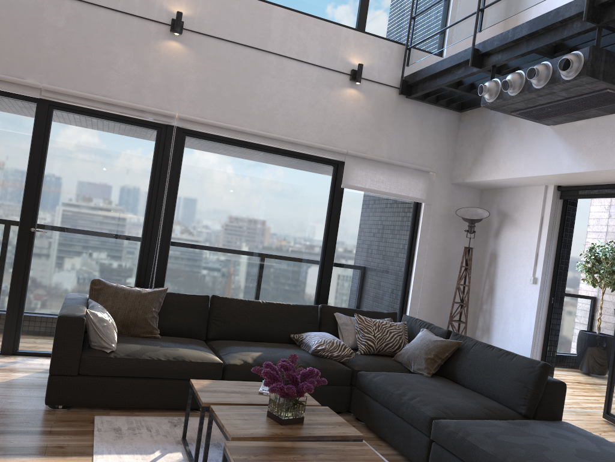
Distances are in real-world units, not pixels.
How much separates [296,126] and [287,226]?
940 millimetres

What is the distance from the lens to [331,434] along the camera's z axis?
8.12 ft

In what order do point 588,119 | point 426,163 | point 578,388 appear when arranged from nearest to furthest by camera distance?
point 588,119, point 426,163, point 578,388

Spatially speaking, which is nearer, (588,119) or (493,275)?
(588,119)

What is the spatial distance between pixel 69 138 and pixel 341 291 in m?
2.80

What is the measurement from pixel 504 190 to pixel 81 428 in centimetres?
435

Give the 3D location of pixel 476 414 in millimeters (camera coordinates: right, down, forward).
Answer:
(1005, 1042, 3167)

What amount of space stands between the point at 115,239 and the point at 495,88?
129 inches

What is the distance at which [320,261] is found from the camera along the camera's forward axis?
5.19 meters

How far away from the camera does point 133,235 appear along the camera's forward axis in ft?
14.9

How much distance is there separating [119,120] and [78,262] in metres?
1.23

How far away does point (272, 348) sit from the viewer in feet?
13.4

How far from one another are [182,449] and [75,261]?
2165 millimetres

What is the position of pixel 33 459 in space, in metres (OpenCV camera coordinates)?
(-1.32, 1.06, 2.57)

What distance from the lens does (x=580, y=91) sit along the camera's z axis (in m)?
3.54

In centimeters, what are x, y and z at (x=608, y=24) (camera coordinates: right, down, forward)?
(184, -131, 326)

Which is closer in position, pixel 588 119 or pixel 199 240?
pixel 588 119

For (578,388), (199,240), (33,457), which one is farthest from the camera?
(578,388)

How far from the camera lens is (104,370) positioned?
328 cm

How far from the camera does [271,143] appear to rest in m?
4.86

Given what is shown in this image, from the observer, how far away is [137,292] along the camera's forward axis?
3.92m

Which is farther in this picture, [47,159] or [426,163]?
[426,163]

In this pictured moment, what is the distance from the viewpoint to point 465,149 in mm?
5454
